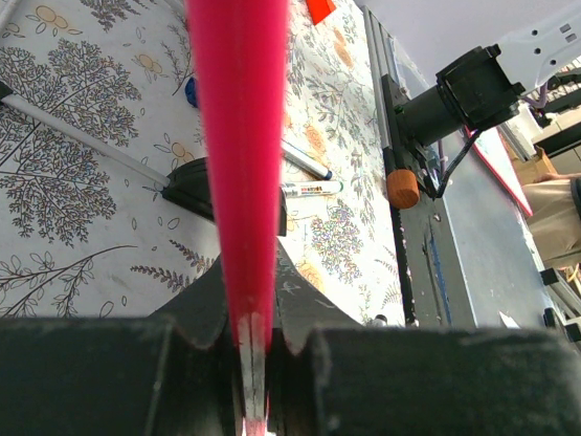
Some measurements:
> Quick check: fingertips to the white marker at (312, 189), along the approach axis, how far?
~137 mm
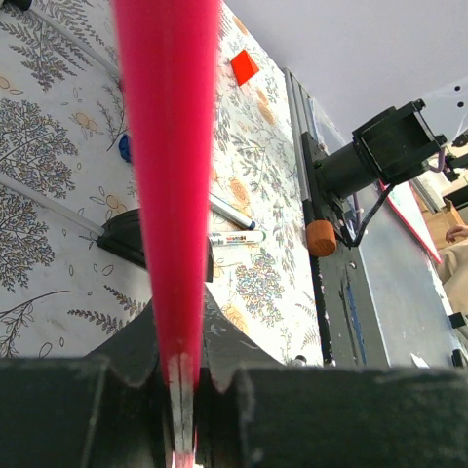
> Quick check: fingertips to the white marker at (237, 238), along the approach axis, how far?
~137 mm
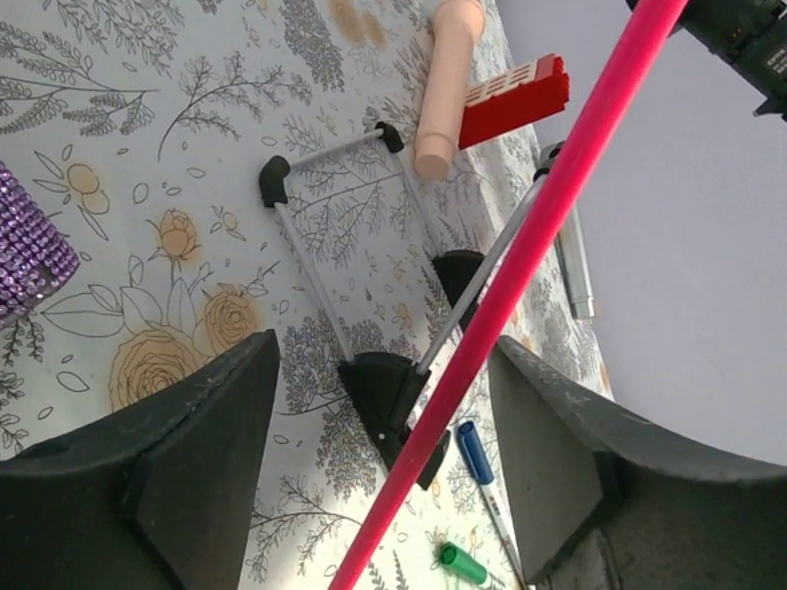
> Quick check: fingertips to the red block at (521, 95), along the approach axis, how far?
~336 mm
